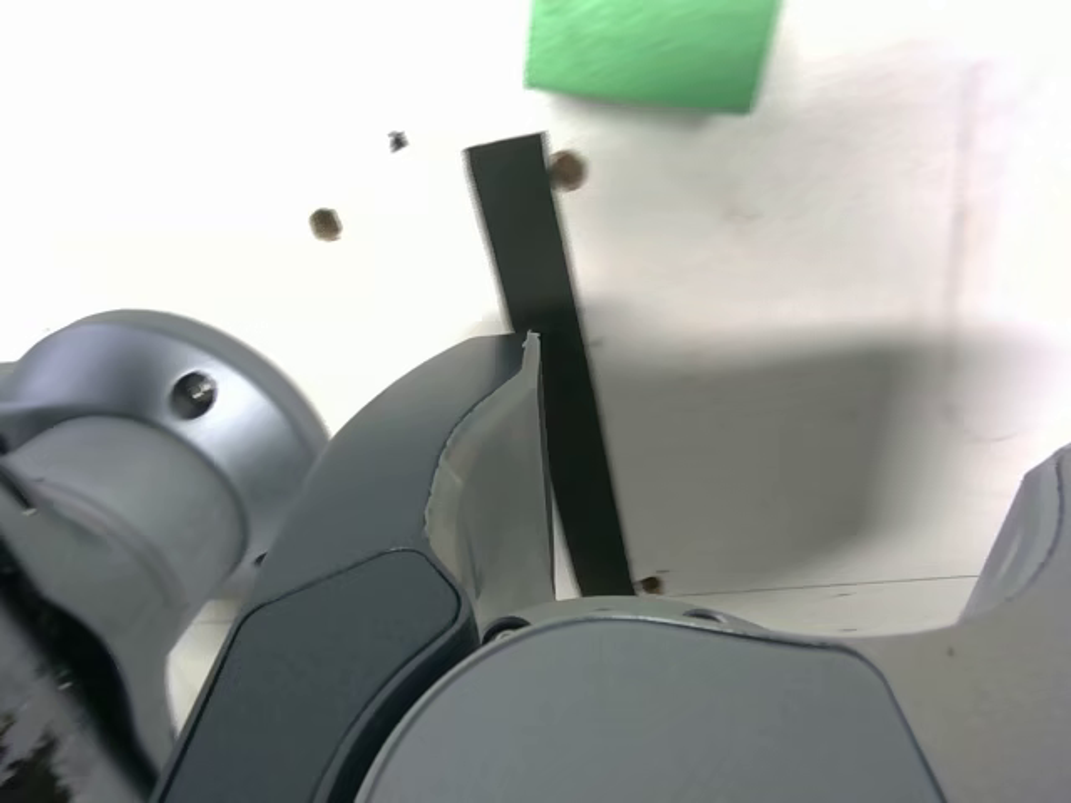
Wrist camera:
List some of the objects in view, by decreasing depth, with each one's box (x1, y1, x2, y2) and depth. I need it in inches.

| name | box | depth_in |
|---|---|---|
| black flat strip | [467, 136, 633, 596] | 6.3 |
| green block | [525, 0, 780, 112] | 4.2 |

